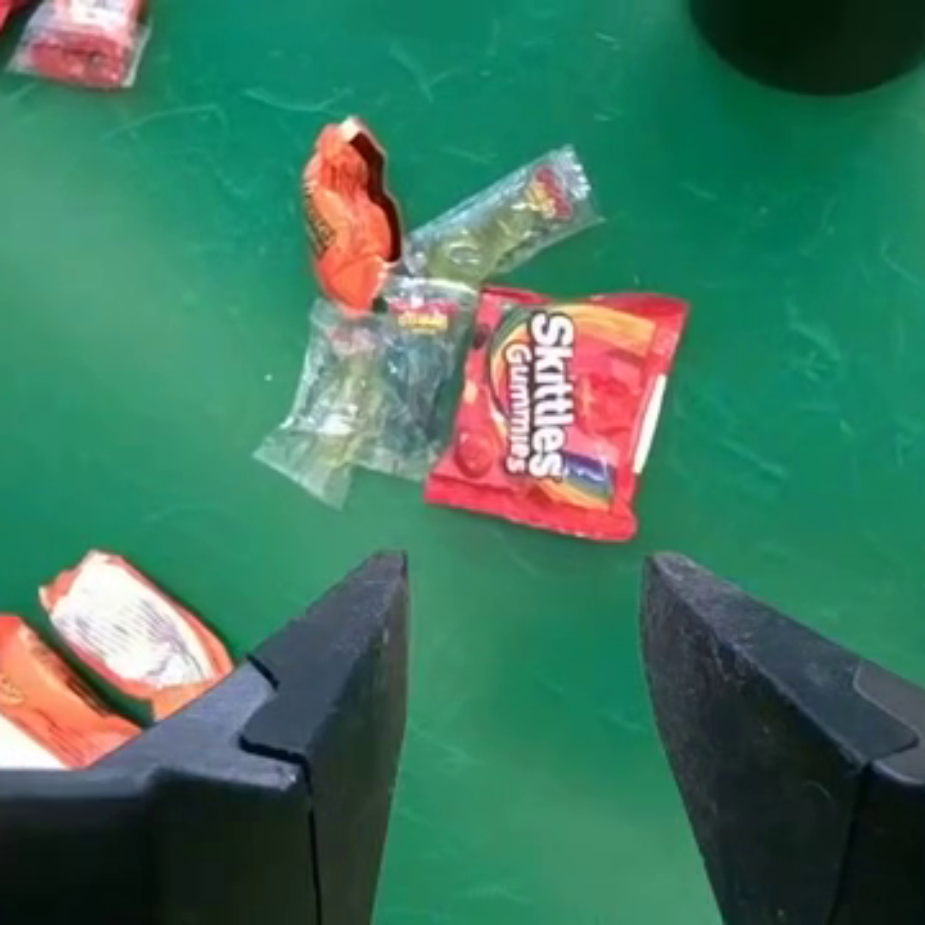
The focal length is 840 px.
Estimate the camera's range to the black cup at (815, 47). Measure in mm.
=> 299
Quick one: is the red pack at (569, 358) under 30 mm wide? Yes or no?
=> no
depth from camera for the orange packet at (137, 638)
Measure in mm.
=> 305
